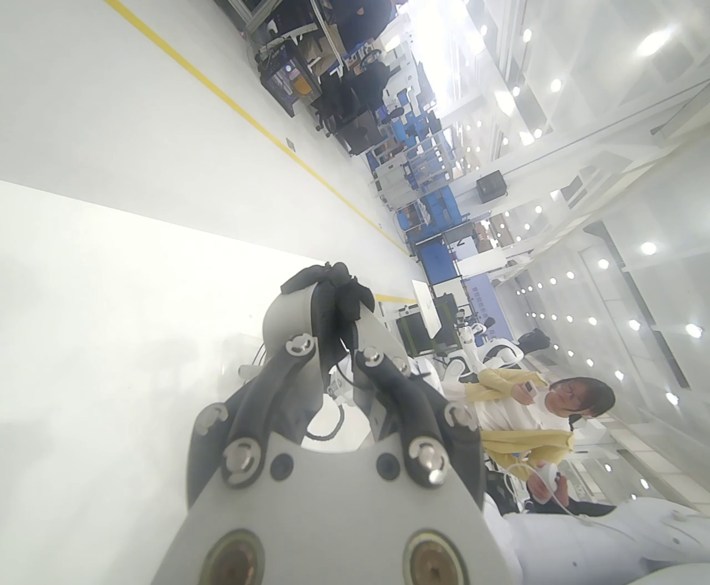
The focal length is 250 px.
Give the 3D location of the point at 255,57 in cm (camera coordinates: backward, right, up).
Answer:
(-244.3, -84.6, 231.1)

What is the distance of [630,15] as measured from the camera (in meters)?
3.959

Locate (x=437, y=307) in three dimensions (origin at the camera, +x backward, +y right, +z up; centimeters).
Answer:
(-305.9, 119.5, -21.0)

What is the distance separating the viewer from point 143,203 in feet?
3.711

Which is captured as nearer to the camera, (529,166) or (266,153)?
(266,153)

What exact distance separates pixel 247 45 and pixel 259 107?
81.4 cm

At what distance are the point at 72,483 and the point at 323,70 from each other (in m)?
3.602

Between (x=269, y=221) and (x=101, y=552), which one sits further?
(x=269, y=221)

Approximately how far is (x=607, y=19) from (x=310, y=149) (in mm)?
5813

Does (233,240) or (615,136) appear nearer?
(233,240)

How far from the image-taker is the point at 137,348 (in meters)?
0.342

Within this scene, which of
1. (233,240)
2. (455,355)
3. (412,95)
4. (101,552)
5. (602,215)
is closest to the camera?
(101,552)

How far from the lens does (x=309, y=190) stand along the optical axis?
266.0 centimetres

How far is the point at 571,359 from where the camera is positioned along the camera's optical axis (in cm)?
708.8

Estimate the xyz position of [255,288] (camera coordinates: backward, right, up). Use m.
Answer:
(-0.576, -0.201, 0.004)

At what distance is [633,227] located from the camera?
571.1cm

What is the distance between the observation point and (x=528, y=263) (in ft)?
24.360

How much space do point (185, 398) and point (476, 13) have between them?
8176 mm

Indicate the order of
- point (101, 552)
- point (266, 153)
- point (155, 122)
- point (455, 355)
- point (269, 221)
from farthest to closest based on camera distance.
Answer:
1. point (455, 355)
2. point (266, 153)
3. point (269, 221)
4. point (155, 122)
5. point (101, 552)

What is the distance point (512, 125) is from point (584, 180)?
2261 mm

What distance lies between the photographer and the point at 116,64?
123.0 centimetres

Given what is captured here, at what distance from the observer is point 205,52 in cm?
187.1

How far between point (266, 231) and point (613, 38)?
7051 mm
